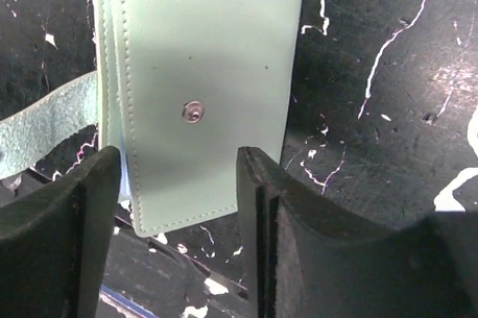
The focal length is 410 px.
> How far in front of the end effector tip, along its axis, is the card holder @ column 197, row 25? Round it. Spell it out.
two centimetres
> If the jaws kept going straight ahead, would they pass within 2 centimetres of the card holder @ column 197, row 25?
no
